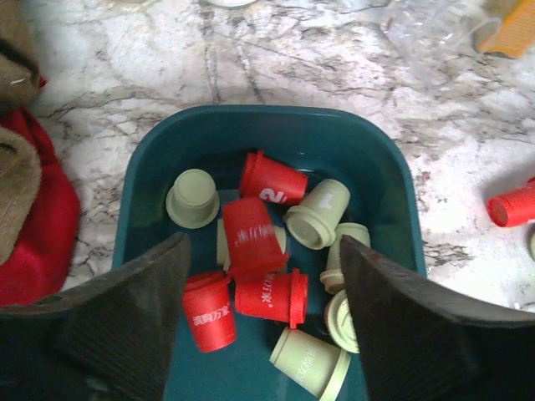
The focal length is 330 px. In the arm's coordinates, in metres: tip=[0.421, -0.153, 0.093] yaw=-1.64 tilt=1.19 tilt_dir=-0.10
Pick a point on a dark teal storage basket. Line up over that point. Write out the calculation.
Dark teal storage basket: at (329, 144)
Where the gripper would land: (251, 253)
Error right in the image ≈ 0.052 m
Error up in the image ≈ 0.076 m
Image right, in the arm's axes = (cos(yaw), sin(yaw)) = (cos(-1.64), sin(-1.64)) = (-0.069, -0.998)
Image up, in the arm's axes = (-sin(yaw), cos(yaw)) = (0.998, -0.069)
Move = error right · image right + error up · image up = 0.052 · (-0.069, -0.998) + 0.076 · (0.998, -0.069) = (0.072, -0.057) m
Target = tip + move = (0.421, -0.153) + (0.072, -0.057) = (0.493, -0.210) m
Distance to move = √(0.072² + (-0.057)²) = 0.092 m
Lined up to begin with (within 0.02 m)? 0.092 ≥ 0.02, so no
